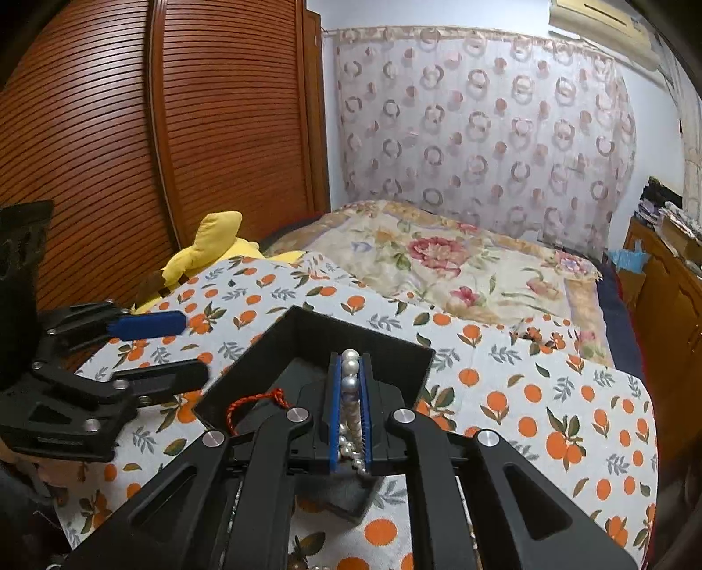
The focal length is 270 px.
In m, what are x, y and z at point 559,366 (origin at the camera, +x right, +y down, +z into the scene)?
(0.226, 0.076, 0.220)

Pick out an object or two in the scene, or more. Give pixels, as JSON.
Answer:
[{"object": "wardrobe slats", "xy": [109, 153]}, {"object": "pearl necklace", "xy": [350, 385]}, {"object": "white wall", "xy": [438, 18]}]

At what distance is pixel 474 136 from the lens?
57.78 inches

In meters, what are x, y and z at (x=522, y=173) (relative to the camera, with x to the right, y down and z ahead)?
(1.172, -0.830, 1.426)

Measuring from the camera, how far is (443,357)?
9.90 inches

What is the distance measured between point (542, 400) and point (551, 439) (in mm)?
43

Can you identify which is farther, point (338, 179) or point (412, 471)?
point (338, 179)

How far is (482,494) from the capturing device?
5.0 centimetres

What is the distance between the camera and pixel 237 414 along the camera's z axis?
0.189 metres

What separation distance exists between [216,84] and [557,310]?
137.1 centimetres

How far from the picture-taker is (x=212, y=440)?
0.204ft

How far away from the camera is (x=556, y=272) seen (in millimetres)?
872

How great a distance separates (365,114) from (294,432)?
2205mm

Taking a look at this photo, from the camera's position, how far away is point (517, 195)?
1.526 metres

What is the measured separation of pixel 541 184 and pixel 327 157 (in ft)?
5.415

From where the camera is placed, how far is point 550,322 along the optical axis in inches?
19.66

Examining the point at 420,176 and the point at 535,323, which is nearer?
the point at 535,323

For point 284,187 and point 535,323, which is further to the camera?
point 284,187
